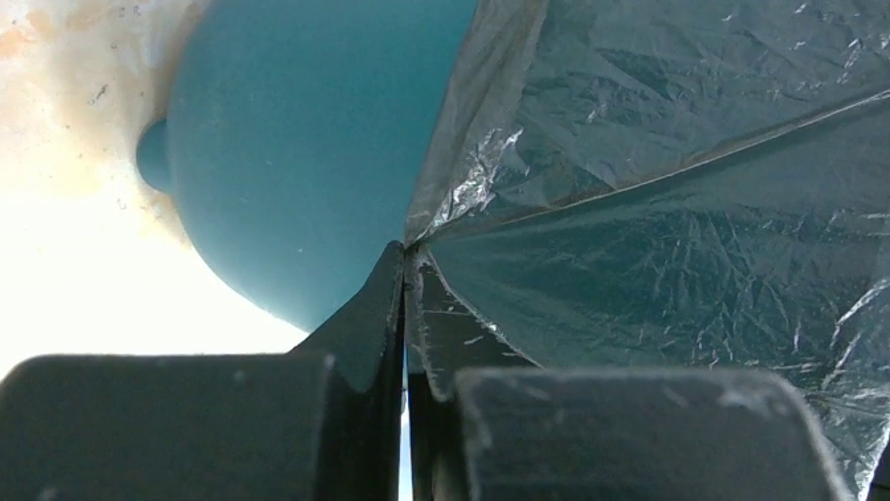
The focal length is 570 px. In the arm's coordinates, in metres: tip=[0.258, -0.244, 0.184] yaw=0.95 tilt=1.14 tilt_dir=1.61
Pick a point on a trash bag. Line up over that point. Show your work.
Trash bag: pixel (684, 206)
Spot straight below the gripper: (45, 172)
Gap right in the image ≈ 0.024 m
Gap up in the image ≈ 0.017 m (measured parallel to the ground, though from here the point appears below the landing spot)
Image right, in the arm's axes = (cos(yaw), sin(yaw)) = (cos(0.95), sin(0.95)) = (0.582, 0.813)
Image up, in the arm's axes = (-sin(yaw), cos(yaw)) = (-0.813, 0.582)
Move = gap right × image right + gap up × image up = 0.024 × (0.582, 0.813) + 0.017 × (-0.813, 0.582) = (0.000, 0.029) m
New position = tip + move = (0.258, -0.244) + (0.000, 0.029) = (0.258, -0.215) m
Length of the move = √(0.000² + 0.029²) = 0.029 m
Lined up before the move (within 0.02 m)? 0.029 ≥ 0.02, so no
